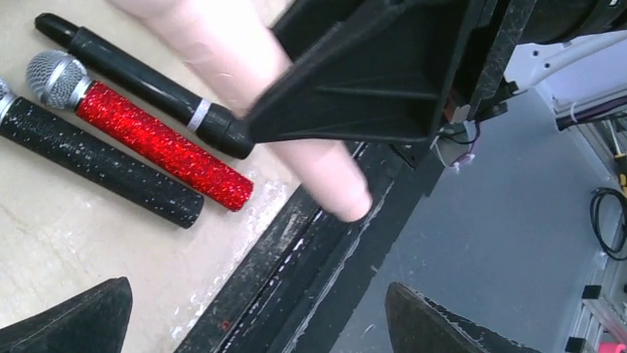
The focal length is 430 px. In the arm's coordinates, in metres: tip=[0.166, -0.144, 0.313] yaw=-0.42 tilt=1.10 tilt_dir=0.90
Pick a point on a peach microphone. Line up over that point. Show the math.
Peach microphone: pixel (249, 67)
Spot straight below the gripper: (129, 298)
Gap right in the image ≈ -0.006 m (measured parallel to the ground, though from here the point appears right of the landing spot)
Gap up in the image ≈ 0.082 m
Image right, in the arm's axes = (cos(yaw), sin(yaw)) = (cos(-0.42), sin(-0.42)) = (0.913, -0.408)
Image up, in the arm's axes = (-sin(yaw), cos(yaw)) = (0.408, 0.913)
Move = gap right × image right + gap up × image up = -0.006 × (0.913, -0.408) + 0.082 × (0.408, 0.913) = (0.028, 0.077) m
Goal = tip + move = (0.166, -0.144) + (0.028, 0.077) = (0.194, -0.067) m
Distance to move = √(0.028² + 0.077²) = 0.082 m
Lined up before moving (within 0.02 m)? 0.082 ≥ 0.02, so no
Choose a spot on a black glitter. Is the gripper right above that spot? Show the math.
Black glitter: pixel (80, 151)
Spot straight below the gripper: (129, 298)
Gap right in the image ≈ -0.056 m
Gap up in the image ≈ 0.126 m
Image right, in the arm's axes = (cos(yaw), sin(yaw)) = (cos(-0.42), sin(-0.42)) = (0.913, -0.408)
Image up, in the arm's axes = (-sin(yaw), cos(yaw)) = (0.408, 0.913)
Move = gap right × image right + gap up × image up = -0.056 × (0.913, -0.408) + 0.126 × (0.408, 0.913) = (0.000, 0.138) m
Goal = tip + move = (0.166, -0.144) + (0.000, 0.138) = (0.166, -0.006) m
Distance to move = √(0.000² + 0.138²) = 0.138 m
Lined up (within 0.02 m)? 0.138 ≥ 0.02, so no
